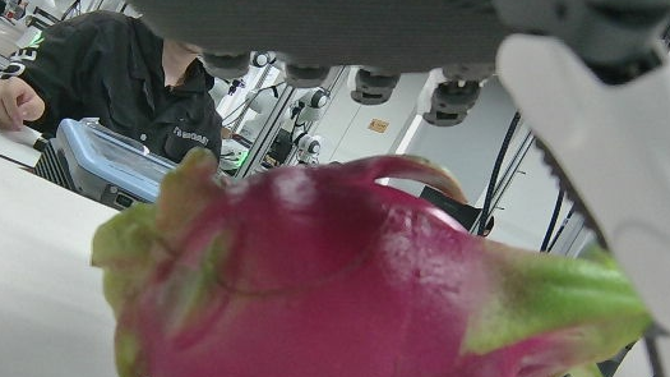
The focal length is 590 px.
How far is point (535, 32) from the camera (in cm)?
7.7
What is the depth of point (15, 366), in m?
0.17
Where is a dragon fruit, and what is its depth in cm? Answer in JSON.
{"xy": [337, 346], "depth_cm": 14.1}
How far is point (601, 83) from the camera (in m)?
0.07
